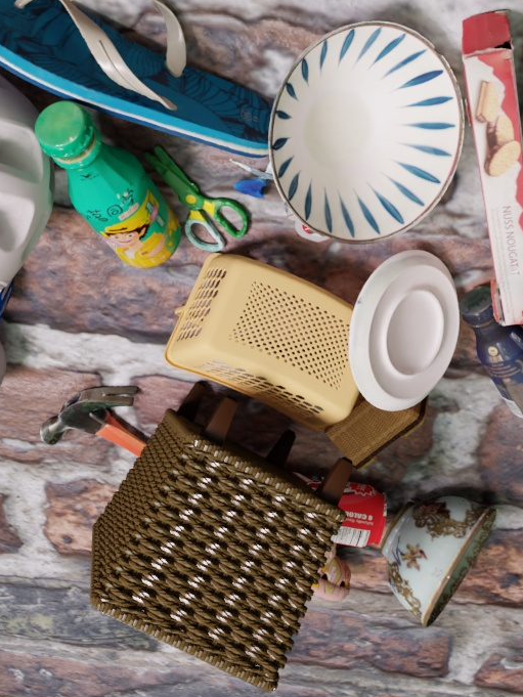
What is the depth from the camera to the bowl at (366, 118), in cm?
78.3
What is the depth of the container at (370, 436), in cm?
102.7
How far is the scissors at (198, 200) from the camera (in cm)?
89.7
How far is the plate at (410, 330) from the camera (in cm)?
89.5
